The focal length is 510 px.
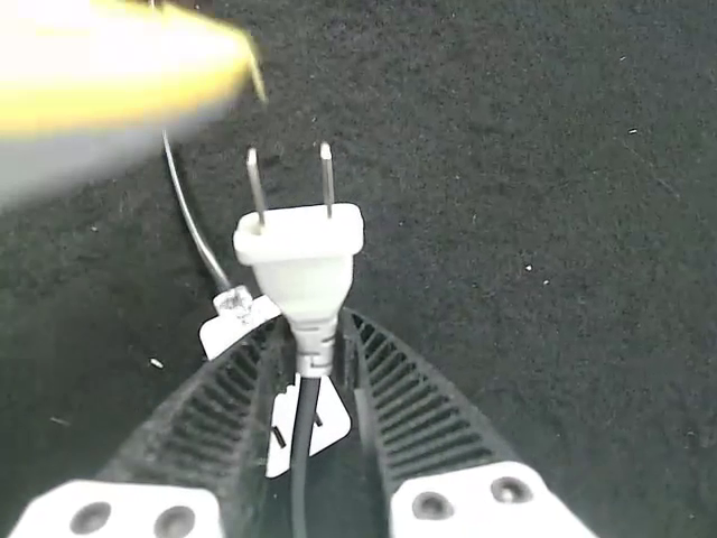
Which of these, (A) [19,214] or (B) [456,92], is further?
(B) [456,92]

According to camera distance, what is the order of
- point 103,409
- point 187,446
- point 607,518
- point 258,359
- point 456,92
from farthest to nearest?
point 456,92 → point 607,518 → point 103,409 → point 258,359 → point 187,446

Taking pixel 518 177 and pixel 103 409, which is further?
pixel 518 177

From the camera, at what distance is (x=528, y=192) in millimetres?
204

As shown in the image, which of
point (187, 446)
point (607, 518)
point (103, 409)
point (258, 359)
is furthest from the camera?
point (607, 518)

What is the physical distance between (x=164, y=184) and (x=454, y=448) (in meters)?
0.132

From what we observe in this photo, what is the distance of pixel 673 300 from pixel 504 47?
126mm

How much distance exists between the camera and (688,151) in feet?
0.747

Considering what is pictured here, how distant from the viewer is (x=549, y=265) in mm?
199

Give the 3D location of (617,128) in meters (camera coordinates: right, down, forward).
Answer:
(0.115, -0.058, 0.222)

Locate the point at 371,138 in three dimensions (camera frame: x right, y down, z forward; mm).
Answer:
(7, -47, 194)

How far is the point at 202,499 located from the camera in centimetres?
7.1

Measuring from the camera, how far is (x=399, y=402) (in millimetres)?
94

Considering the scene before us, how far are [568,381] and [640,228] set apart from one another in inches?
2.94

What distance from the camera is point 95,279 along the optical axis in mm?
161

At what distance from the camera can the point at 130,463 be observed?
0.077 meters

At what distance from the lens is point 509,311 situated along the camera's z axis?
0.190 metres

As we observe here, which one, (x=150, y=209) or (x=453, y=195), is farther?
(x=453, y=195)

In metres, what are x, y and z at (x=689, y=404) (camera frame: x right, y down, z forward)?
(0.131, 0.055, 0.198)

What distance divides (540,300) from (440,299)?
4.0 cm

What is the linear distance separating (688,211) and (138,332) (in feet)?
0.737

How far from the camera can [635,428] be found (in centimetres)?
19.0

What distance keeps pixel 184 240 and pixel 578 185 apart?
157 millimetres
